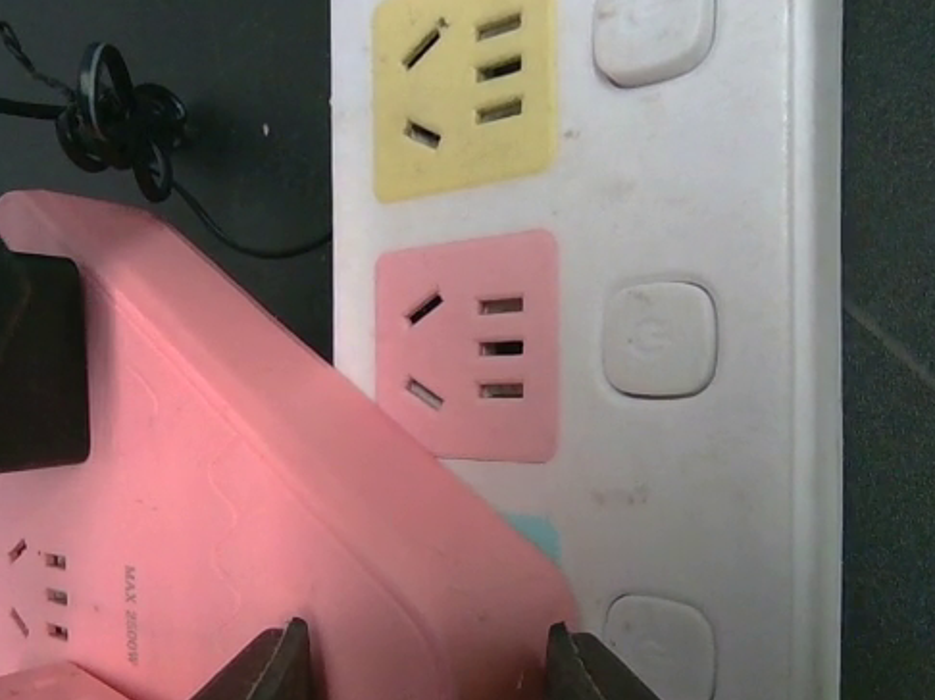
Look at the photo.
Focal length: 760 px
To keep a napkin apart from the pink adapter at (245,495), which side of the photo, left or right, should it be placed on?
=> Right.
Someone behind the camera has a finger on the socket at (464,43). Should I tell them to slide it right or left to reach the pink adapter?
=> Left.
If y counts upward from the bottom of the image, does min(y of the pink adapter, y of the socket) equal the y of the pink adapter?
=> Yes.
